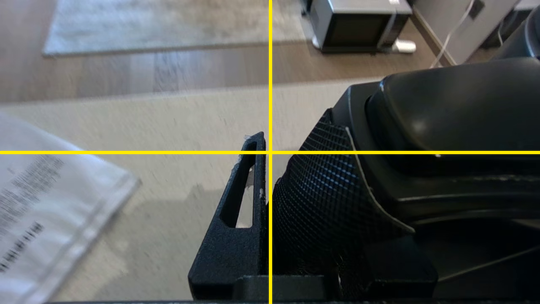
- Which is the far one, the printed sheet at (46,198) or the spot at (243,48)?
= spot at (243,48)
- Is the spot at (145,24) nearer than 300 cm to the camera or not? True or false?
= True.
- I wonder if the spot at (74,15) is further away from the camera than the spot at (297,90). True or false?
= True.
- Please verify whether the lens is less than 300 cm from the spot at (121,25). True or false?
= True.
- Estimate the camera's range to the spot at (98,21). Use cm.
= 173
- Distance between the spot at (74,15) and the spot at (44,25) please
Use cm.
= 18
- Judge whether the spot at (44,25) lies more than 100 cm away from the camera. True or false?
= True.
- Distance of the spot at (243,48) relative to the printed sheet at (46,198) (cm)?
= 158
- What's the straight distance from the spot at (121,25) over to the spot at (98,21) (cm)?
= 15
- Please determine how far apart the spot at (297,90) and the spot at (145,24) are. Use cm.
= 177
